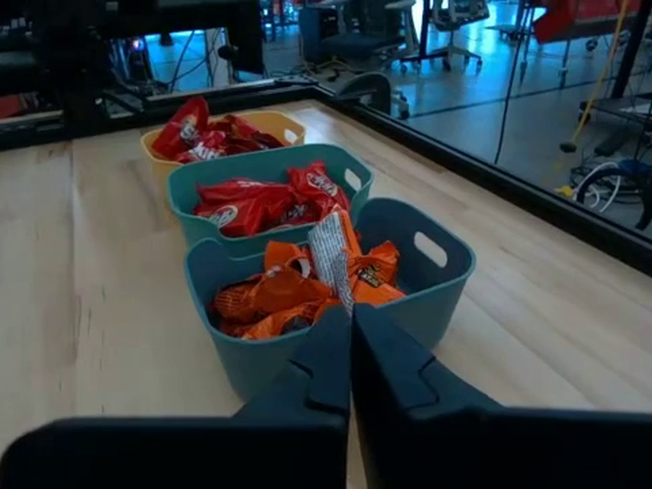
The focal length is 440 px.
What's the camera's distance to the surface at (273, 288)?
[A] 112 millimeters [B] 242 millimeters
B
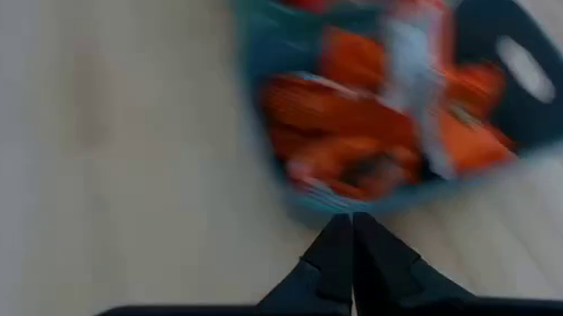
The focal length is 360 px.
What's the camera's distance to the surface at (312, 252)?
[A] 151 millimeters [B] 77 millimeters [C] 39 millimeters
B
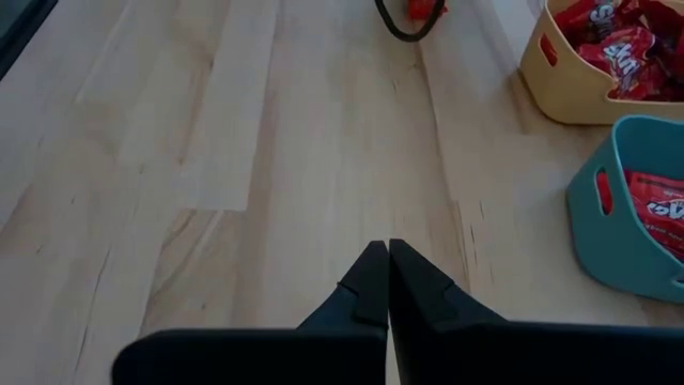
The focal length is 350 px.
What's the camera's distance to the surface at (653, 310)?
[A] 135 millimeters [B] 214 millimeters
B
